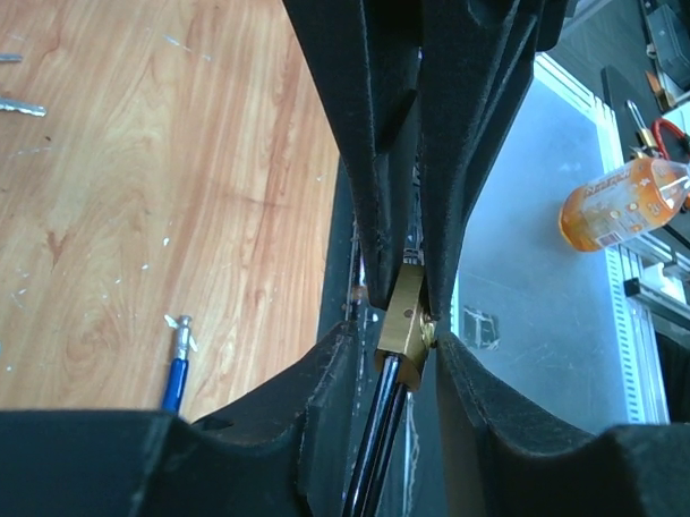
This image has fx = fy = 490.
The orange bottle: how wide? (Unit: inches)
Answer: ~3.6 inches
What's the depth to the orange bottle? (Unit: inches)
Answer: ~25.7 inches
